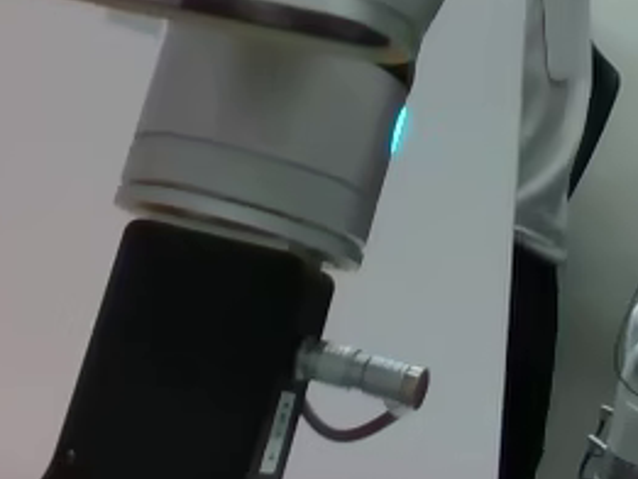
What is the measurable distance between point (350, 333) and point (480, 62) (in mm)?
160

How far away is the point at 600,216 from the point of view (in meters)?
2.48

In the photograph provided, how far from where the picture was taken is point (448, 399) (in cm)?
79.5

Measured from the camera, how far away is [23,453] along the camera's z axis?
2.726 ft

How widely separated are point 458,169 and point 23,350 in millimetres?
252

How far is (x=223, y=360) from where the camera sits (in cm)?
33.9

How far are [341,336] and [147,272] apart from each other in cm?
45.6

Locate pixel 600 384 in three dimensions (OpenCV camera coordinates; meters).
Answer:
(0.476, 0.248, 2.516)

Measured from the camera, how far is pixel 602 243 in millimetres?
2488

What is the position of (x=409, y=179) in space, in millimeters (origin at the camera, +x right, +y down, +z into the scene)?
(47, -31, 783)

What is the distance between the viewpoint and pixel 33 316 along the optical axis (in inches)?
32.35

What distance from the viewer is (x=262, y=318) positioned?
1.117 ft

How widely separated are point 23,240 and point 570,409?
1842mm

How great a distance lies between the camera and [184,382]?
34.0cm

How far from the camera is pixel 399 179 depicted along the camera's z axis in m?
0.78

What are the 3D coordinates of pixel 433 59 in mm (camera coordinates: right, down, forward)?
(60, -94, 773)
